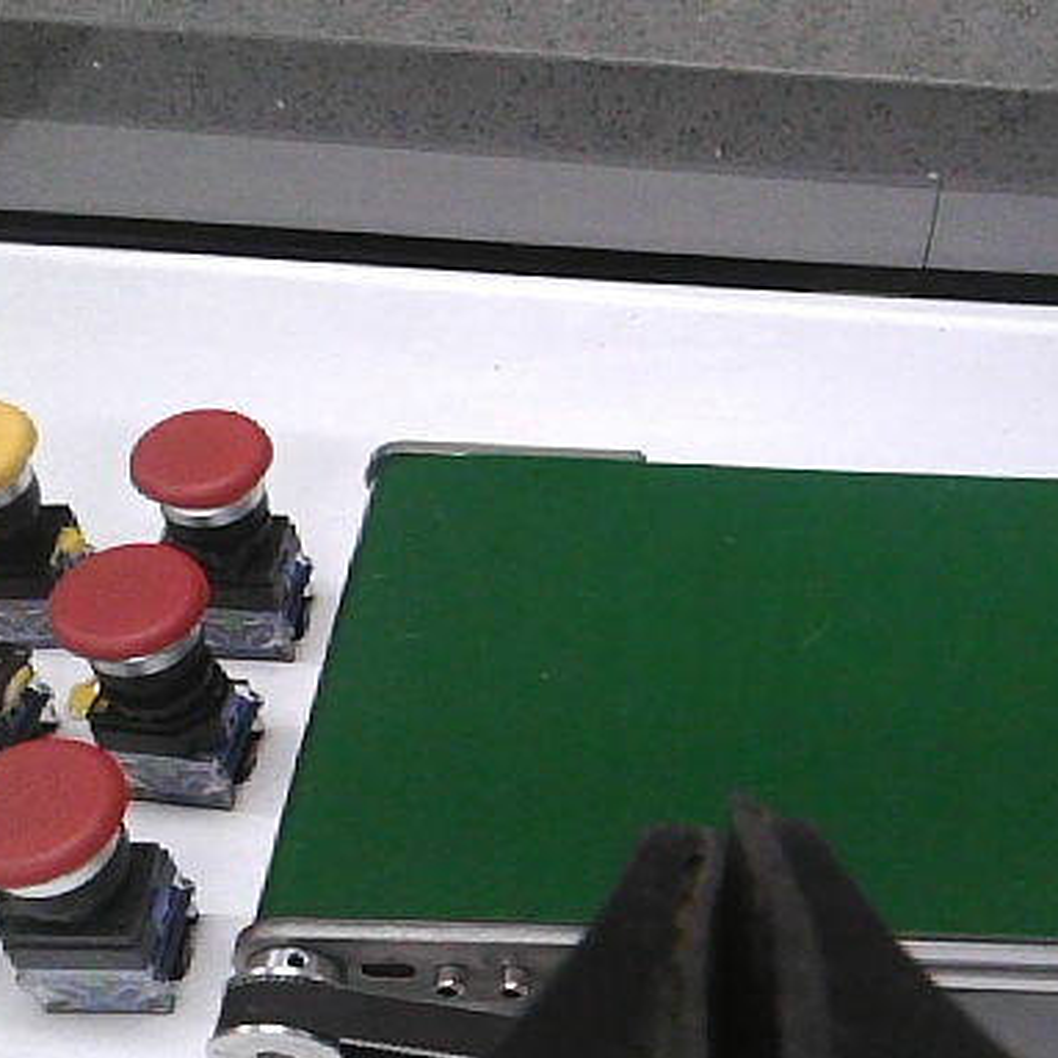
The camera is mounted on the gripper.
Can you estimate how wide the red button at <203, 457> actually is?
About 37 mm
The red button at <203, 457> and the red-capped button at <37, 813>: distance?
About 115 mm
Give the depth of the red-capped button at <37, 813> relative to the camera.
About 298 mm
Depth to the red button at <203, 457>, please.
About 374 mm
